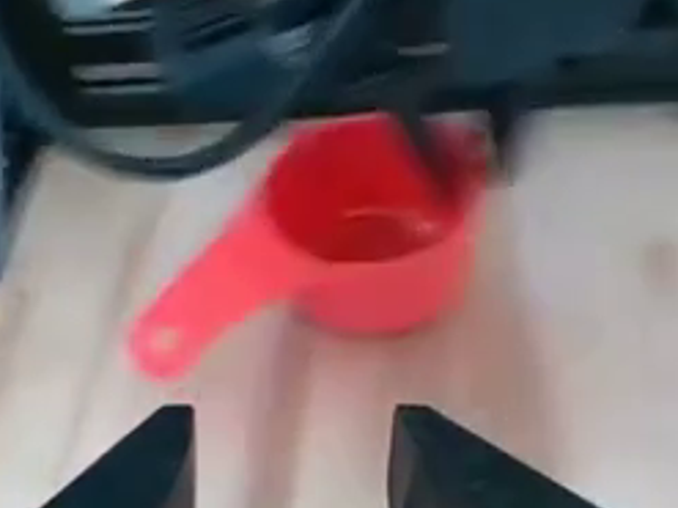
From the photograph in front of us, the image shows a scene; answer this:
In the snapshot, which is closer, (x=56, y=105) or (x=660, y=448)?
(x=660, y=448)

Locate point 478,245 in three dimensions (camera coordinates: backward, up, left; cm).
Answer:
(-35.8, 0.3, -5.3)

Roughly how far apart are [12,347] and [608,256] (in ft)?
0.756

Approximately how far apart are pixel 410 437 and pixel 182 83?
0.593 feet

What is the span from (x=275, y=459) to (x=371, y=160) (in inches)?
4.69

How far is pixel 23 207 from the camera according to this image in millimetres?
395

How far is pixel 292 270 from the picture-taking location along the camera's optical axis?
0.973 ft

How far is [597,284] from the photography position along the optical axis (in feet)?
1.115

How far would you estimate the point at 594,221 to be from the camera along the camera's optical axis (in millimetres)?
362

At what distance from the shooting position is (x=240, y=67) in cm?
25.7

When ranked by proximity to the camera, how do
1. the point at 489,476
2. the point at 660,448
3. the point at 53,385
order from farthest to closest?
the point at 53,385
the point at 660,448
the point at 489,476

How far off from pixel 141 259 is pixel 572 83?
20.0 centimetres

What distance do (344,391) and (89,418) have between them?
3.64 inches

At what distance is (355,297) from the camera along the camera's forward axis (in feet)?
1.019

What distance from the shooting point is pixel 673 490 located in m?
0.282

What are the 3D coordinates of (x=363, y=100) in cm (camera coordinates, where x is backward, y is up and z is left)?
(-28.2, 4.7, -0.6)

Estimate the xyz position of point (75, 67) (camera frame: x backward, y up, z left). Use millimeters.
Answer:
(-429, 91, 130)

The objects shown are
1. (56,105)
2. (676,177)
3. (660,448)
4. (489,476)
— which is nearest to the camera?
(489,476)

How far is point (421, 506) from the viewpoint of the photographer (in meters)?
0.093

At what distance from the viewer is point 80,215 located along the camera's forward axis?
1.274 ft

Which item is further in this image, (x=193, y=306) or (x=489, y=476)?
(x=193, y=306)
